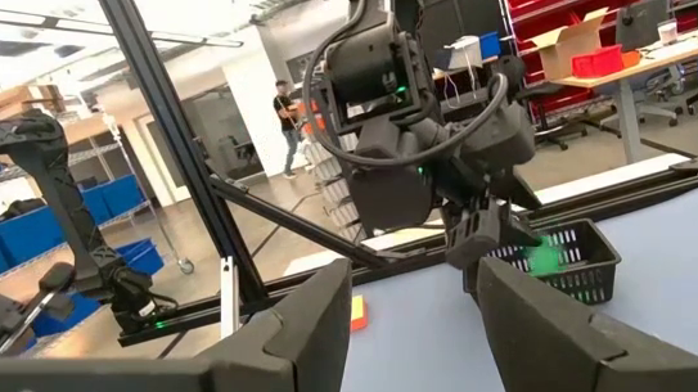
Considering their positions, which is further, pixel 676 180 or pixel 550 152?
pixel 550 152

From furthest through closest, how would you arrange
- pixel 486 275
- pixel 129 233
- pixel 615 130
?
pixel 129 233 > pixel 615 130 > pixel 486 275

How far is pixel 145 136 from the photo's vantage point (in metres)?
4.47

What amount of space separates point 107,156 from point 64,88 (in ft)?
2.58

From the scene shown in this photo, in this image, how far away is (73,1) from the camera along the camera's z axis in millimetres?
3784

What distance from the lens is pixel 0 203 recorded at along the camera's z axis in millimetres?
3023

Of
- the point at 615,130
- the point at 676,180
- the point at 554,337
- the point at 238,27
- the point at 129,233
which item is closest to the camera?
the point at 554,337

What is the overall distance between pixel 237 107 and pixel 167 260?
211.9 cm

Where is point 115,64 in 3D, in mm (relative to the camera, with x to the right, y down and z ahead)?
(-2337, -1313, 4309)

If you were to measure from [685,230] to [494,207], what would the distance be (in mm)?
273

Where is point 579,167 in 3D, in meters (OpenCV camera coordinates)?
(1.648, -0.203, 2.875)

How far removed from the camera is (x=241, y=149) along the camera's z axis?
5308 mm

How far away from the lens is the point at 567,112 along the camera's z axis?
12.185 feet

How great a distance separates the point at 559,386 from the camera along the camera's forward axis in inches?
2.57

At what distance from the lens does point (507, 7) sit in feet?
11.65

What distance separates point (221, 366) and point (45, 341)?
3515 millimetres

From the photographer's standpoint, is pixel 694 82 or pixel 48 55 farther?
pixel 48 55

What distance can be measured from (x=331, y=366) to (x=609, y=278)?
0.39 metres

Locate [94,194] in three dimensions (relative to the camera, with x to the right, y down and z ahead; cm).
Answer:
(-196.5, -0.8, 332.4)

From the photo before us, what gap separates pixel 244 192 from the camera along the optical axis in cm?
62.5

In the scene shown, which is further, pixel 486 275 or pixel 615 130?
pixel 615 130

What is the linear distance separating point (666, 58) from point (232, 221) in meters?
2.23

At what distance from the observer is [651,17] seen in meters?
2.88
